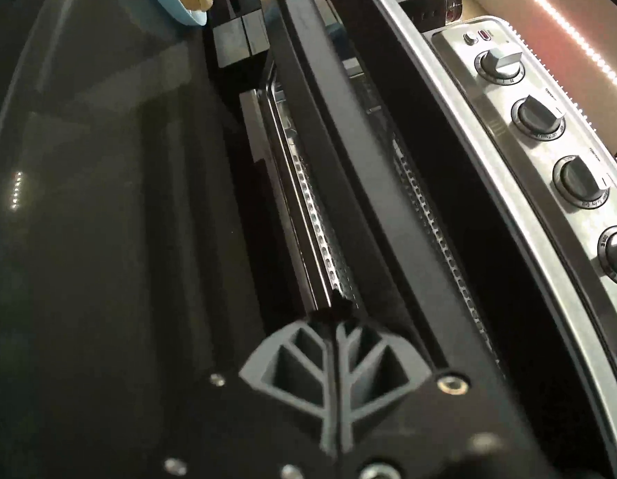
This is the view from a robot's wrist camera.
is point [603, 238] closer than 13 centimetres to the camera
no
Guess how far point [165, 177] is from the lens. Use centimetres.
The depth of point [165, 177] is 21.1 centimetres.
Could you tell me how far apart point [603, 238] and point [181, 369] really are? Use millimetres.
Measured in 3D, the distance from point [603, 238] to point [181, 369] is 302 millimetres.
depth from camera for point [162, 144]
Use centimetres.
The estimated depth of point [162, 144] from the camera is 22.1 centimetres.
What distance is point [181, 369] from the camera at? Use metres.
In this image, the depth of point [181, 369] is roughly 0.160 metres.
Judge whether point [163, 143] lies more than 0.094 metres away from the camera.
yes
